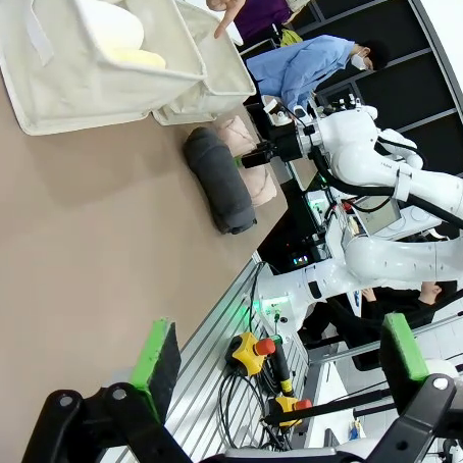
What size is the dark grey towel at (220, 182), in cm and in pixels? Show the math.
True span ~ 21.2 cm
Edges: (195, 129), (243, 230)
Span in the image = sqrt((243 - 195)**2 + (230 - 129)**2) = 112 px
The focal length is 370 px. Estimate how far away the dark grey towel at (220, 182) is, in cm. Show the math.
Depth = focal length * true span / span in the image = 370 * 21.2 / 112 = 70.0 cm
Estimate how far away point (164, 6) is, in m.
0.528
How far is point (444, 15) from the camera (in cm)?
327.5
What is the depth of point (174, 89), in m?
0.496
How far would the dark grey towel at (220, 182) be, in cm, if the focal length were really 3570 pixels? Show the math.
Depth = focal length * true span / span in the image = 3570 * 21.2 / 112 = 675.8 cm
